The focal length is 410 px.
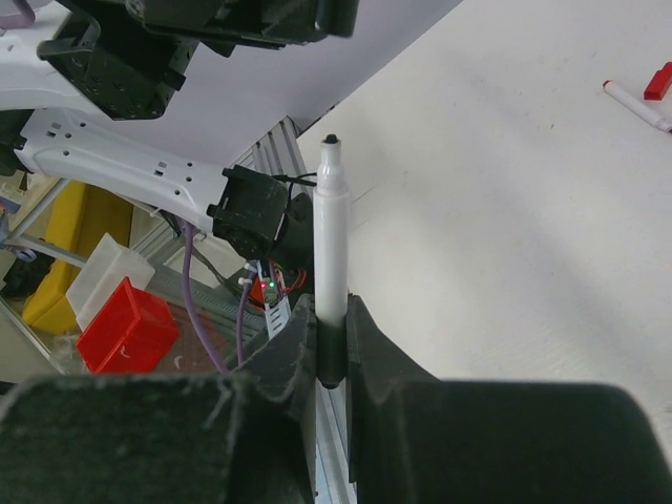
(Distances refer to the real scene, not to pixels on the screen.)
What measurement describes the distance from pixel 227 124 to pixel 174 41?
503mm

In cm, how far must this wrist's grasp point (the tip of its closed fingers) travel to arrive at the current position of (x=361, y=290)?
31.6

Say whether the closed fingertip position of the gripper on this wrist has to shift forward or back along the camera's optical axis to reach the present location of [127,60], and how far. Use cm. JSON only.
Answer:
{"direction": "forward", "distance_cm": 7.7}

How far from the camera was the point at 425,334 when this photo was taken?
39.3 centimetres

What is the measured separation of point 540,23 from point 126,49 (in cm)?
46.9

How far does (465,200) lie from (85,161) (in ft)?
1.26

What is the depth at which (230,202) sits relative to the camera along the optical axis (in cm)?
43.0

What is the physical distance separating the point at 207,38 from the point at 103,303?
0.70m

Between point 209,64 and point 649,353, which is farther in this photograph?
point 209,64

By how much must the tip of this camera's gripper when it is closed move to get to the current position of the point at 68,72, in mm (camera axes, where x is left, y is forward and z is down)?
(165, 100, -130)

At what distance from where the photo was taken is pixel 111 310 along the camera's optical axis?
2.139 ft

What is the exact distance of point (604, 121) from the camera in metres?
0.38

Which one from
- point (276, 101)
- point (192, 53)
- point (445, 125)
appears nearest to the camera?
point (192, 53)

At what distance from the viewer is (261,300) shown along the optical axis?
0.58 m

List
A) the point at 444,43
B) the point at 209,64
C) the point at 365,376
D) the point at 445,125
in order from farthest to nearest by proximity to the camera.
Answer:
1. the point at 209,64
2. the point at 444,43
3. the point at 445,125
4. the point at 365,376

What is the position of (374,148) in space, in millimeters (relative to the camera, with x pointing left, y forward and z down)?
(-50, 558, -145)

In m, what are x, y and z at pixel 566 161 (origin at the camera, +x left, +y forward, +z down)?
(-0.218, 0.386, -0.089)

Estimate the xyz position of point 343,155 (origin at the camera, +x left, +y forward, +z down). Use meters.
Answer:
(-0.009, 0.591, -0.143)

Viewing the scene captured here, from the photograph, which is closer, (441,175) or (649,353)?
(649,353)

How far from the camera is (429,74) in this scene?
0.56 m

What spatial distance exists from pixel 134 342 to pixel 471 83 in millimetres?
592

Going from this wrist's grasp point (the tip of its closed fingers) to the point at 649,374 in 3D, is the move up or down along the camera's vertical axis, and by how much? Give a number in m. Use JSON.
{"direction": "down", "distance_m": 0.066}

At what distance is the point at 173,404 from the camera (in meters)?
0.03

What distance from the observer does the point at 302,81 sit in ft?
2.31

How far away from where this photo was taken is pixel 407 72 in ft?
1.93

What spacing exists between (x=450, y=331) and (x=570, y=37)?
353mm

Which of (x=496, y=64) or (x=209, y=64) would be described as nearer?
(x=496, y=64)
